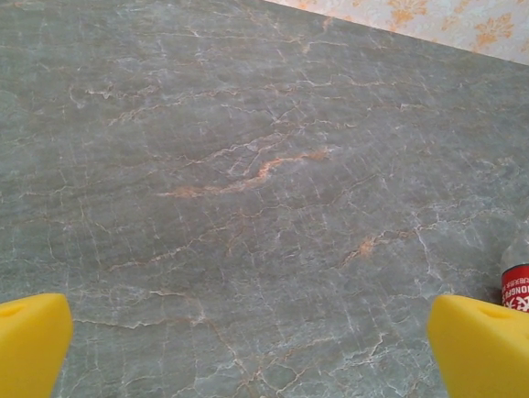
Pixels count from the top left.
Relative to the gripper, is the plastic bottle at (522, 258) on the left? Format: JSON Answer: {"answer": false}
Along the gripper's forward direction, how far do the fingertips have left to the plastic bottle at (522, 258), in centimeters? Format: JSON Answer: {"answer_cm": 17.7}
